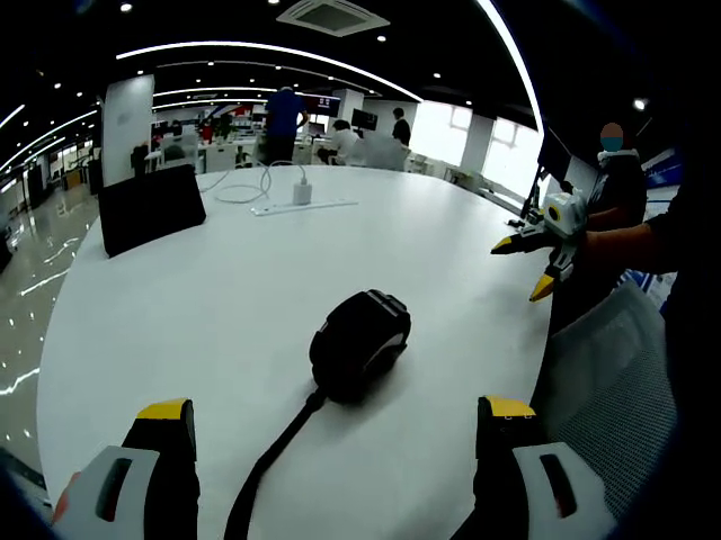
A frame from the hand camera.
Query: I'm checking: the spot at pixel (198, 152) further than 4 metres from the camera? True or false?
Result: false
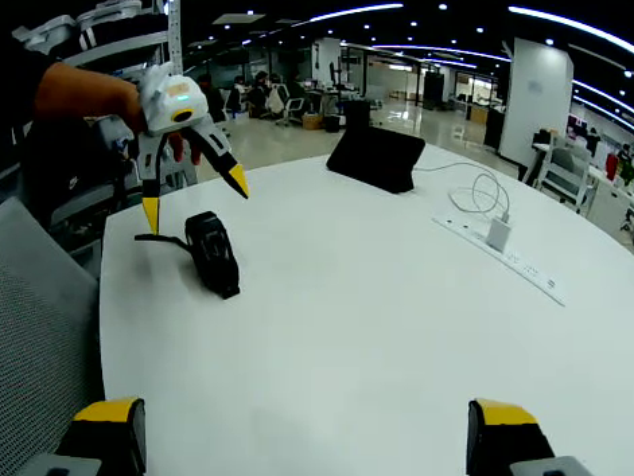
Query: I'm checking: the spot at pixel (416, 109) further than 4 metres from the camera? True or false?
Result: true
